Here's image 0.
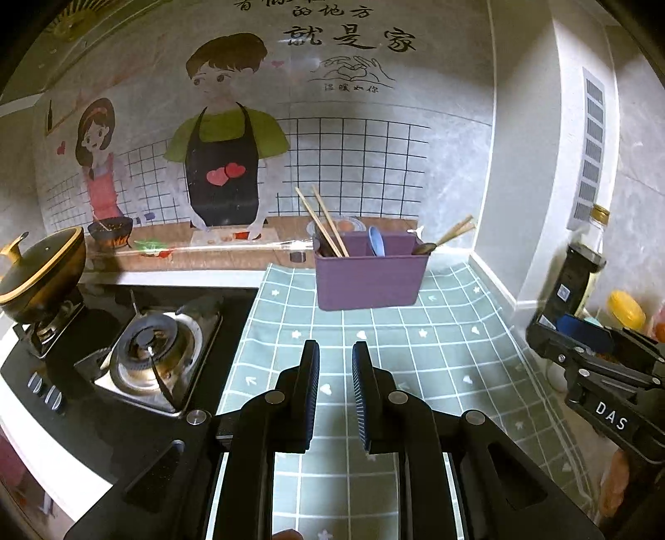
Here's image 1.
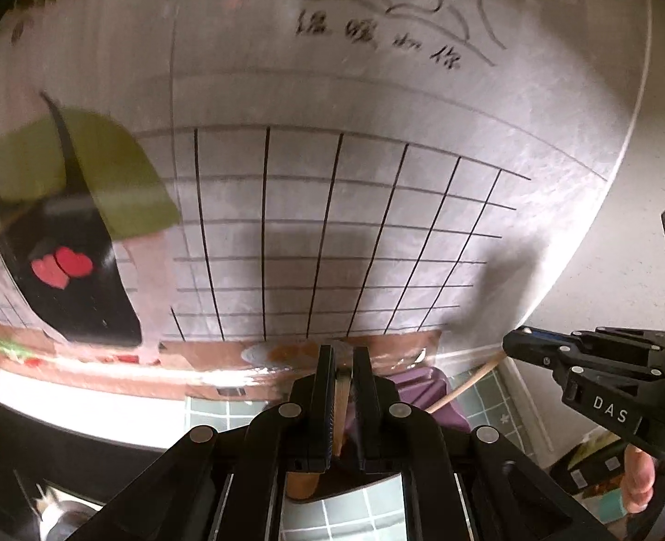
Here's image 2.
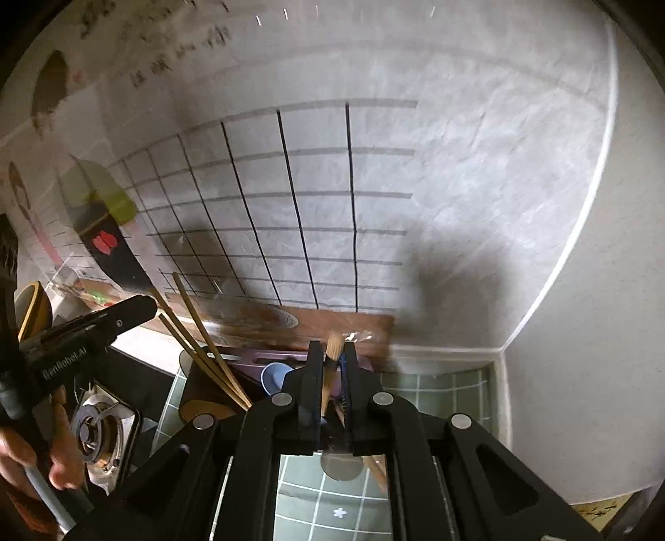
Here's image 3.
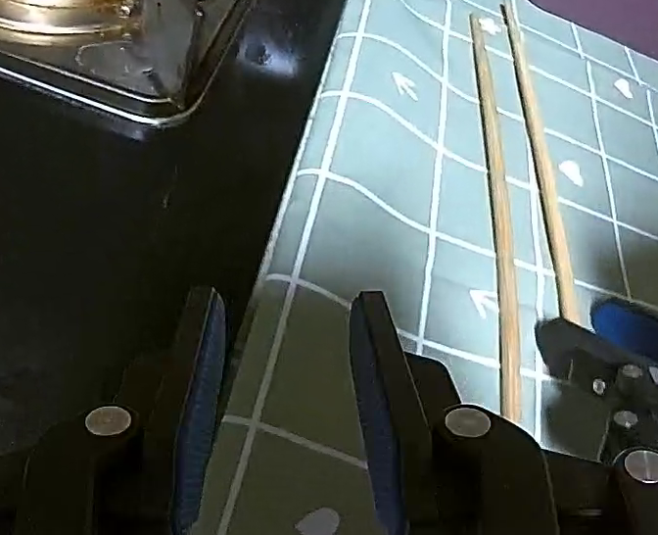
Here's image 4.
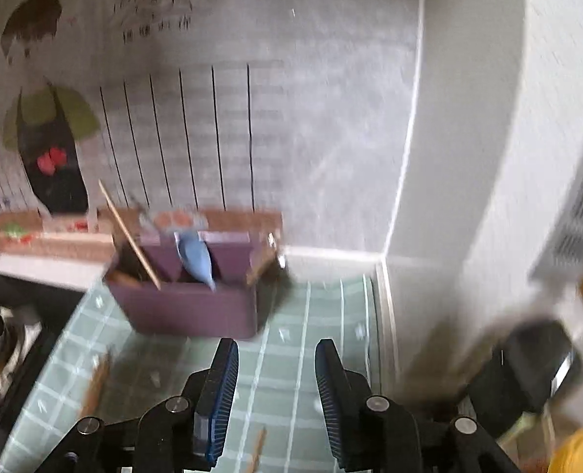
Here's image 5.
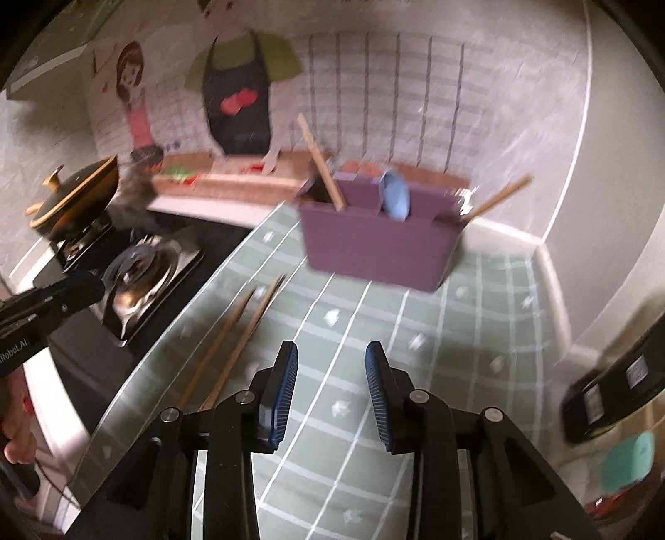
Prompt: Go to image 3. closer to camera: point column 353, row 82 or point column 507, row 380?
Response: point column 507, row 380

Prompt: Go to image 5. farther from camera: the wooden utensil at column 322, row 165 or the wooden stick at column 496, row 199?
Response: the wooden utensil

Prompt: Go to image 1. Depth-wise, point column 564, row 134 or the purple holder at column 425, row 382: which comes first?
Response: point column 564, row 134

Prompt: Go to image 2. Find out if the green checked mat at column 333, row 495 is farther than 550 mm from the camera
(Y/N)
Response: N

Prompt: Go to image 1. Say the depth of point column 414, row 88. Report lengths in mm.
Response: 134 mm

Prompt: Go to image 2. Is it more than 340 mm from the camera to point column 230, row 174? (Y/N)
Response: N

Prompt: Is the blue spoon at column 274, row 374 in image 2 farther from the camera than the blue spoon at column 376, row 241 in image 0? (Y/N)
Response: N

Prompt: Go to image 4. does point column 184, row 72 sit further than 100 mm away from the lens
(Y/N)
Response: Y

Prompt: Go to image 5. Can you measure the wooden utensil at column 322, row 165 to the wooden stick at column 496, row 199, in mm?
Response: 212 mm

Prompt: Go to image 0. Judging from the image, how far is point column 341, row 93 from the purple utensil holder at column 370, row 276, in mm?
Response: 332 mm

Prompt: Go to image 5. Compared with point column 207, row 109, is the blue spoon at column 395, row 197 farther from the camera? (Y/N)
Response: N

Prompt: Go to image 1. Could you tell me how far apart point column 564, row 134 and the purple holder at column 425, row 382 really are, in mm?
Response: 271 mm

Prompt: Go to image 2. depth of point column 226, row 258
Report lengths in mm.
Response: 234 mm

